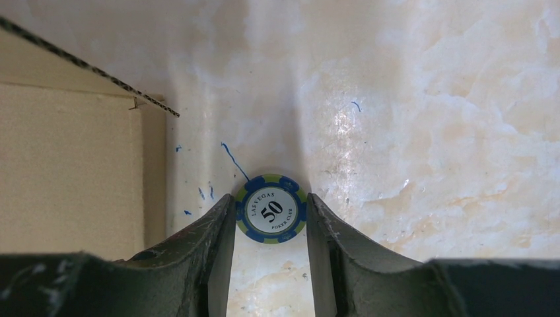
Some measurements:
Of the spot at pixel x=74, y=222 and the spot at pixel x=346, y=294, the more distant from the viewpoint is the spot at pixel x=74, y=222.
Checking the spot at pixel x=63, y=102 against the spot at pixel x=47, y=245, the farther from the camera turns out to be the spot at pixel x=47, y=245.
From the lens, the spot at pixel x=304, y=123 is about 14cm away.
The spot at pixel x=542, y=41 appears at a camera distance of 13cm.
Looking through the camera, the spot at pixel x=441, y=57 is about 13cm away.
